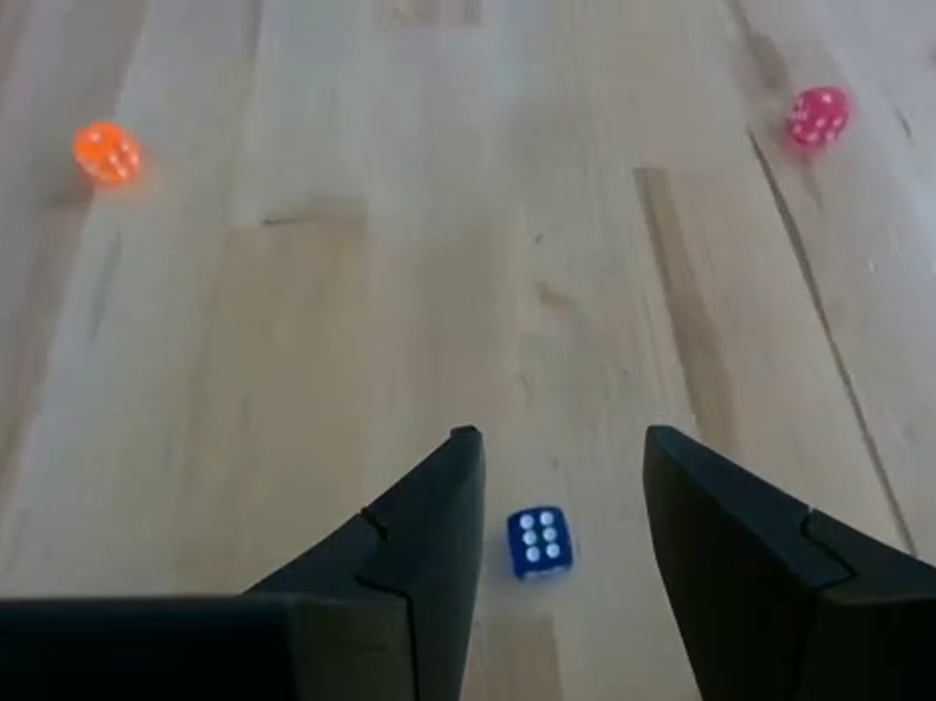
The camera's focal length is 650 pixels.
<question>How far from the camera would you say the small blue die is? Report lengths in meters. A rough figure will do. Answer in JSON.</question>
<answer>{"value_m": 0.15}</answer>
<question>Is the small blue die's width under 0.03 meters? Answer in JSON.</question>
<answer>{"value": true}</answer>
